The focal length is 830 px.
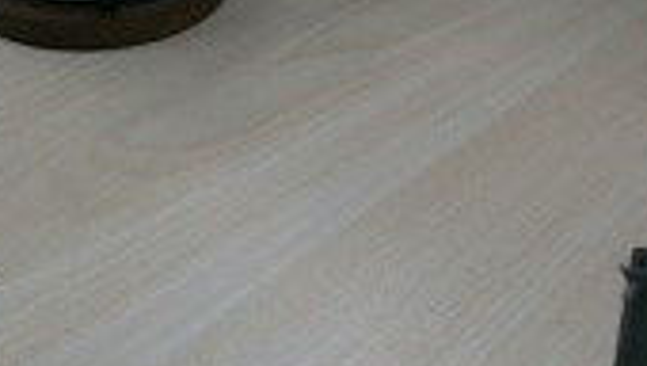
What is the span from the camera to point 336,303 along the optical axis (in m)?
0.199

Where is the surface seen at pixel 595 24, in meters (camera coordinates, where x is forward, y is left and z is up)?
(0.326, -0.101, 0.059)

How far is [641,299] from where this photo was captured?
0.096 meters

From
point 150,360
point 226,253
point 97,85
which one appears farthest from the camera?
point 97,85

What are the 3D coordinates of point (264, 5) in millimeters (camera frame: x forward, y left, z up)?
(314, 23, 66)

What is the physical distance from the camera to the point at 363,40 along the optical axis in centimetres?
30.1

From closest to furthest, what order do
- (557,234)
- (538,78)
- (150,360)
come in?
(150,360)
(557,234)
(538,78)

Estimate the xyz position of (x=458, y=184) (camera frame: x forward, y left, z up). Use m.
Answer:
(0.241, -0.038, -0.001)

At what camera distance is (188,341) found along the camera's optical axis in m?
0.184

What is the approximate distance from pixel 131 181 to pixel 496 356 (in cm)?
10.6

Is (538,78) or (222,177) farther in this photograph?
(538,78)

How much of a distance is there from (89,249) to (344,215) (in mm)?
68

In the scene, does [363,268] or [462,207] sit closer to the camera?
[363,268]

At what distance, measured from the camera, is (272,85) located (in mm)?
271

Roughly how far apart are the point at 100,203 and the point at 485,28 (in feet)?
0.547

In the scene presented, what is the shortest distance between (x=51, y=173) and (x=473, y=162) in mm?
122

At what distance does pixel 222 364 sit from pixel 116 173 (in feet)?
0.239

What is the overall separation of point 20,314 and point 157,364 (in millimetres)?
35

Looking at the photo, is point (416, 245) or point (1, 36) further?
point (1, 36)

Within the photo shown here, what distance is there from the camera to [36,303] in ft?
0.612

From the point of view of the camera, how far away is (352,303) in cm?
20.0

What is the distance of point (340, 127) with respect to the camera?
0.257 meters

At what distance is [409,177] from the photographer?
241 mm
